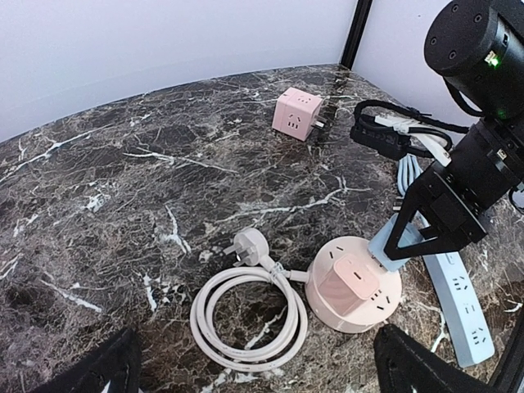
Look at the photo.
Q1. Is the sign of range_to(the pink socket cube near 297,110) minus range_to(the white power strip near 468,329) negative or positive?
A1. Positive

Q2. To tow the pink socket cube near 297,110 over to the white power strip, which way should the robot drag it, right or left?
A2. Right

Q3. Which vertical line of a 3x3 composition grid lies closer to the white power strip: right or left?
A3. Right

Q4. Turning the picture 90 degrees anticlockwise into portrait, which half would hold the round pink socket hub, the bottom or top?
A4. Top

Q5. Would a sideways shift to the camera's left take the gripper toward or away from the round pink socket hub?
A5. Away from

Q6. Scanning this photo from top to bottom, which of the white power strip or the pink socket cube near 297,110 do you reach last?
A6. The white power strip

